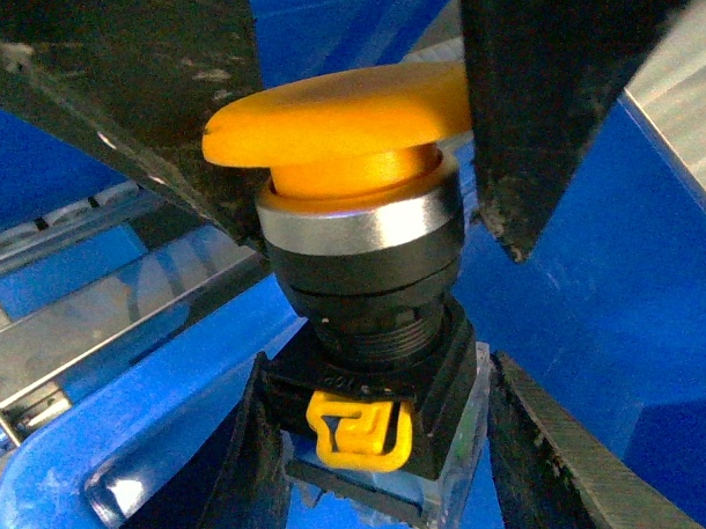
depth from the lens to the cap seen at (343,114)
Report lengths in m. 0.055
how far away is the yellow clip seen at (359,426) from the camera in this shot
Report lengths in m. 0.070
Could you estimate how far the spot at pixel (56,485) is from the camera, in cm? 11.0
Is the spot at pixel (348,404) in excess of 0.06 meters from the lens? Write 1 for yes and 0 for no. 1
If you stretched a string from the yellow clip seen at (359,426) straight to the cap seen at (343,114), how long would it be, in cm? 4.5
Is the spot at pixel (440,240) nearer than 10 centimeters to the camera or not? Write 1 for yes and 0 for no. 1
